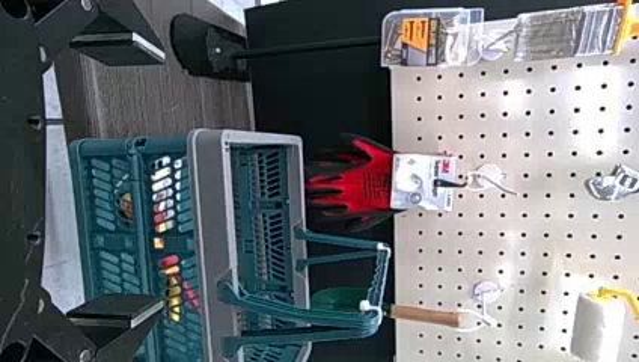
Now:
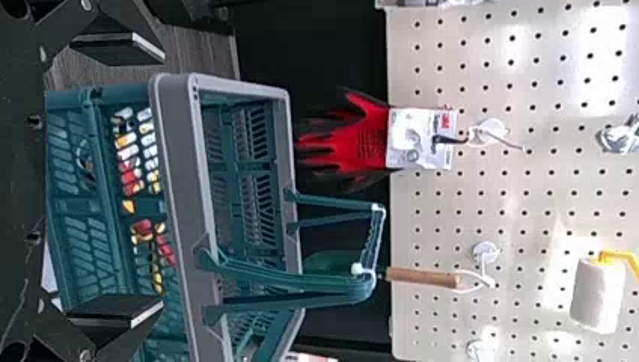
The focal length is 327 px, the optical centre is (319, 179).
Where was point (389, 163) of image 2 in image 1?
[394, 204]
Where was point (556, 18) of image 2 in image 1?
[544, 77]
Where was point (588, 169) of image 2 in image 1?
[582, 213]
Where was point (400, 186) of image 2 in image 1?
[403, 226]
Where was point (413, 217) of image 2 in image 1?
[416, 256]
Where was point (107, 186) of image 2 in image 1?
[143, 225]
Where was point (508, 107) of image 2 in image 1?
[504, 154]
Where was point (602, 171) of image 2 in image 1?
[595, 215]
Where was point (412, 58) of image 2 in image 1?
[414, 108]
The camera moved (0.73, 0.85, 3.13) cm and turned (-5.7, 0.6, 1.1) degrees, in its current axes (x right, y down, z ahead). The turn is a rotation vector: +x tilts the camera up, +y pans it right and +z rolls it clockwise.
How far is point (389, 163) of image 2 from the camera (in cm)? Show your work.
Match in image 1: (394, 204)
Lens distortion: small
Corrected for the turn = (394, 204) rotated by (5.7, -0.6, -1.1) degrees = (390, 170)
Shift in y = 170 - 163 = 7 px, too small to triangulate
Depth ≈ 41.8 cm
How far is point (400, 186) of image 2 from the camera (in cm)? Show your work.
Match in image 1: (403, 226)
Lens distortion: small
Corrected for the turn = (403, 226) rotated by (5.7, -0.6, -1.1) degrees = (399, 192)
Shift in y = 192 - 186 = 6 px, too small to triangulate
Depth ≈ 48.5 cm
